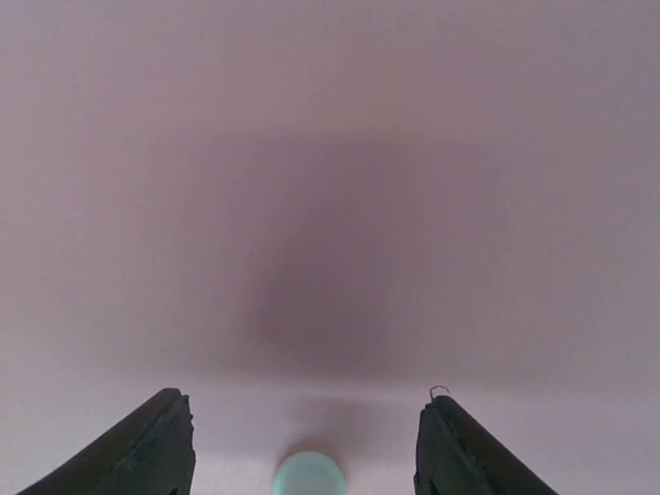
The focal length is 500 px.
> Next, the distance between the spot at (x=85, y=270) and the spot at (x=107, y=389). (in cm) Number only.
2.9
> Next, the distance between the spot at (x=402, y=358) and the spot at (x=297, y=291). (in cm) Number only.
3.0
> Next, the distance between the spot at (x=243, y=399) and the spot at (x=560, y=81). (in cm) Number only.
10.6
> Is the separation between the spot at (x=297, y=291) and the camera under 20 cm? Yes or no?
yes
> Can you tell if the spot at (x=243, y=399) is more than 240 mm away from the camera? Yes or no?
no
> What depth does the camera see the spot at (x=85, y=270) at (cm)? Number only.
11.6
